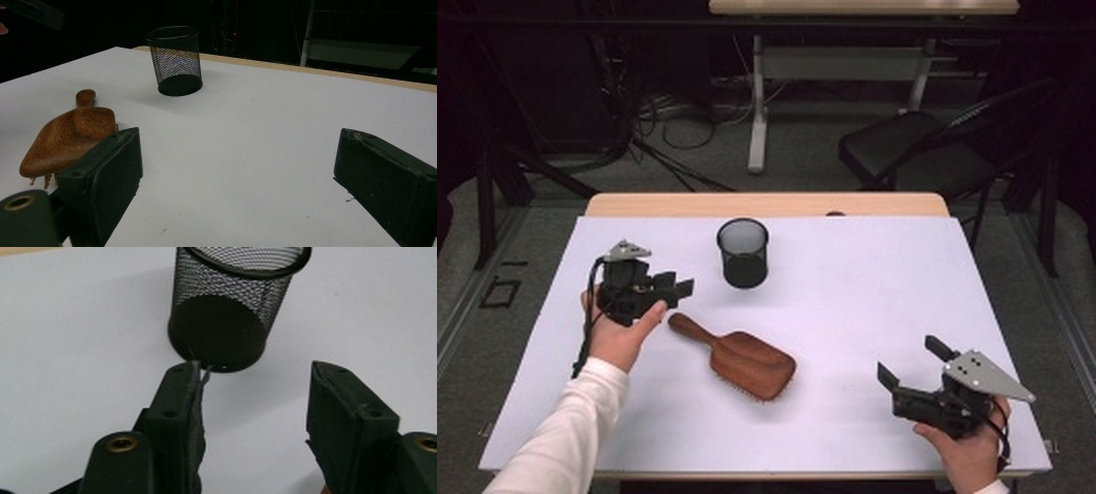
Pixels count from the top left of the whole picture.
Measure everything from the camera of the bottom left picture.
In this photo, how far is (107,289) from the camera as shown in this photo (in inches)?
11.98

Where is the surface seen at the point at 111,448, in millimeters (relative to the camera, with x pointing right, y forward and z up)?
(-23, 74, -17)

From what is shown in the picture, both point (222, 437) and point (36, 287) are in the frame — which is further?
point (36, 287)

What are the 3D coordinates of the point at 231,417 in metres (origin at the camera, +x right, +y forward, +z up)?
(0.010, 0.248, -0.035)

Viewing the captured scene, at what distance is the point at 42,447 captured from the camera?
0.696ft

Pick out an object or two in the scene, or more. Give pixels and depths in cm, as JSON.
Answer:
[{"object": "cup", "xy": [238, 287], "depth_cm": 20.3}]

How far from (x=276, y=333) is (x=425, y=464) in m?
0.249

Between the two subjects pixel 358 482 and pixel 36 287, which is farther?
pixel 36 287

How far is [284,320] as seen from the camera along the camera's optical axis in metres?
0.319

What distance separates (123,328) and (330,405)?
22.2 centimetres

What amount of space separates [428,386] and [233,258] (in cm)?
20.7

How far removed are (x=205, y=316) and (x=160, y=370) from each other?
0.060 metres

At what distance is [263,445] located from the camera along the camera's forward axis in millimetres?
240

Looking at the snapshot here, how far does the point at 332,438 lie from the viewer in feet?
0.289

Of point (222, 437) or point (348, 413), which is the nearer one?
point (348, 413)

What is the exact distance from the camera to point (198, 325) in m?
0.241

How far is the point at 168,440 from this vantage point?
7.9cm

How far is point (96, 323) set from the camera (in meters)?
0.280
